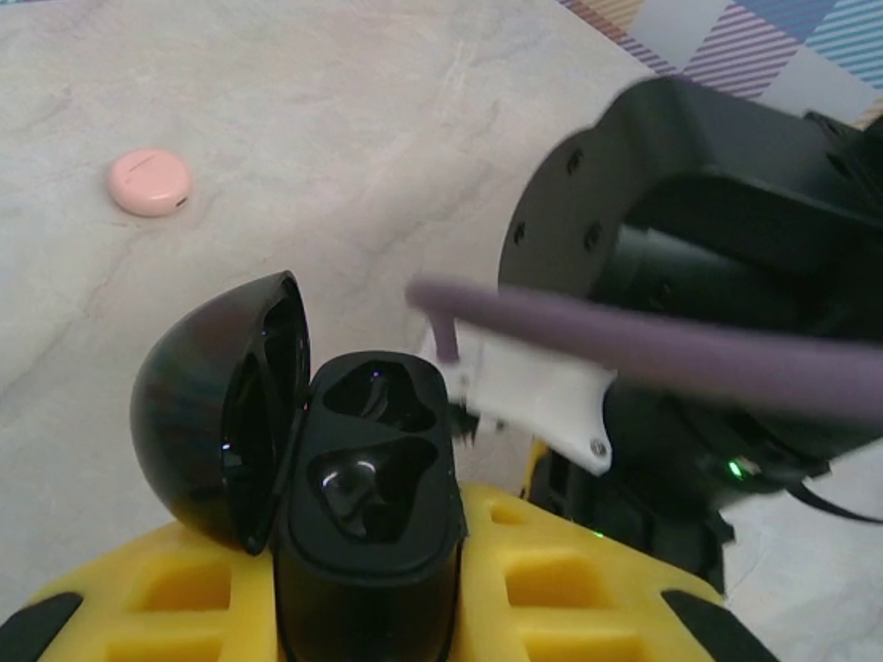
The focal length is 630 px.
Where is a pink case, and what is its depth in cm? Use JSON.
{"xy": [150, 185], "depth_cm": 37.6}
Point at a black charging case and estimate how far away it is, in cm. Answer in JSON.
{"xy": [371, 462], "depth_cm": 7.8}
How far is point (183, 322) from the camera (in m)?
0.077
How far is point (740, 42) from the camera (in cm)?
67.3
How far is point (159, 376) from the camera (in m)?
0.069
